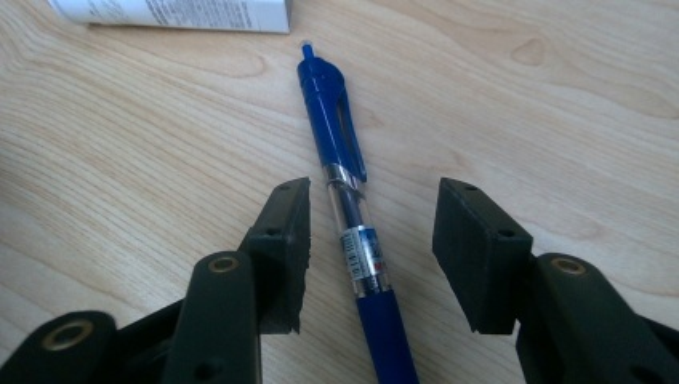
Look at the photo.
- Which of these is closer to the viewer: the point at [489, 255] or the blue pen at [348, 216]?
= point at [489, 255]
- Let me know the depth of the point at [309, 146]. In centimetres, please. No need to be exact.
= 13
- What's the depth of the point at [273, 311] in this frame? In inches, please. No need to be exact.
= 3
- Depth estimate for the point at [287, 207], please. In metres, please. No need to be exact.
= 0.08
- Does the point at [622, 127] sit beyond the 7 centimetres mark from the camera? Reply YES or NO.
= YES
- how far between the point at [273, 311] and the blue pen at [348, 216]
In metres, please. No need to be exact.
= 0.04
